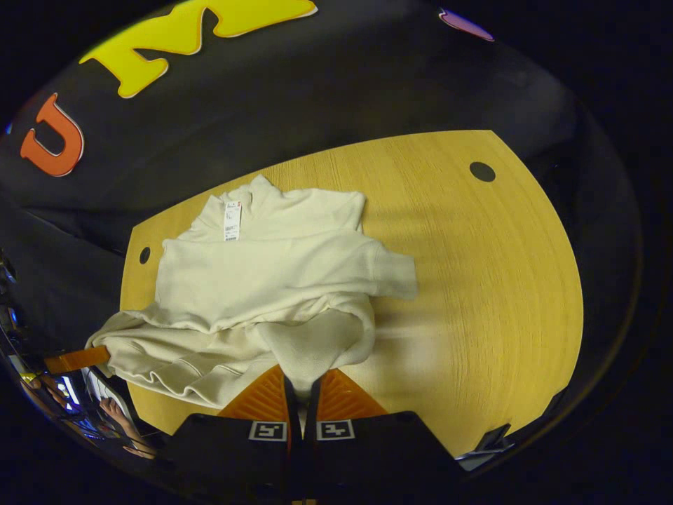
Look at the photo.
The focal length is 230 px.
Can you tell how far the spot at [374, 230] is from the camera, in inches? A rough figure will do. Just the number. 15
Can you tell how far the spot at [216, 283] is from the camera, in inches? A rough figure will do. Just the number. 15
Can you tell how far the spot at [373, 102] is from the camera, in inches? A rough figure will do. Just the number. 13
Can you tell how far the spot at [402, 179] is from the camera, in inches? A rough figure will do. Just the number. 16
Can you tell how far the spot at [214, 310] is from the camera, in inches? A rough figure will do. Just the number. 14
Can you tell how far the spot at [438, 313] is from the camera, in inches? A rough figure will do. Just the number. 12
